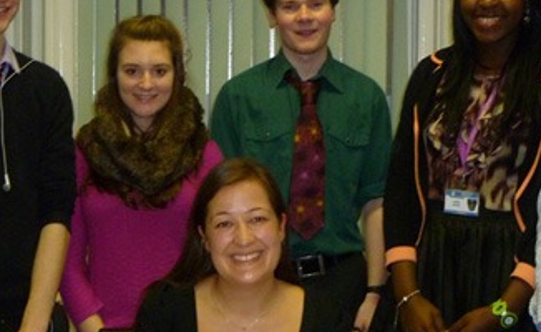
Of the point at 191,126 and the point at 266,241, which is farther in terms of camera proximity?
the point at 191,126

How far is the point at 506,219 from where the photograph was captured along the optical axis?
2.79 meters

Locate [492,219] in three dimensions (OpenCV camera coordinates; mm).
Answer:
(542, 133, 2804)

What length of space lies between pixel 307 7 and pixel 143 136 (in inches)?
22.9

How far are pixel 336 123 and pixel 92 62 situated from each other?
1405 mm

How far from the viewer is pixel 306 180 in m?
3.16

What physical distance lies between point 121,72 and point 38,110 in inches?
12.8

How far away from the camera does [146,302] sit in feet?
8.03

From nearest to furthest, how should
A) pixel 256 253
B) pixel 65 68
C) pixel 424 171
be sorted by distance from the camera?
pixel 256 253 → pixel 424 171 → pixel 65 68

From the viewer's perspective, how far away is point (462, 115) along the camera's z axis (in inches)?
112

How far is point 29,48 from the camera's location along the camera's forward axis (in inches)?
168

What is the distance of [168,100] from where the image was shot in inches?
122

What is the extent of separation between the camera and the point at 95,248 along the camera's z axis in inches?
120

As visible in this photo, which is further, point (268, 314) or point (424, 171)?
point (424, 171)

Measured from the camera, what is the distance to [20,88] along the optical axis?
2796 millimetres

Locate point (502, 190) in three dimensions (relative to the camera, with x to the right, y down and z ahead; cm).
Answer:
(56, 6, 278)

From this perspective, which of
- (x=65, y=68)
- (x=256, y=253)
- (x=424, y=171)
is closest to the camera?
(x=256, y=253)

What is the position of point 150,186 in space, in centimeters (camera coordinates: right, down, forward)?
(-32, 5, 300)

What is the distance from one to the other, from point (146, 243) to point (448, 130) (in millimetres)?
845

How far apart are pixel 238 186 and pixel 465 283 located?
0.71 metres

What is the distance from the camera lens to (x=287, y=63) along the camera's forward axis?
3.25 metres

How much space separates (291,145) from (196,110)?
0.28 meters
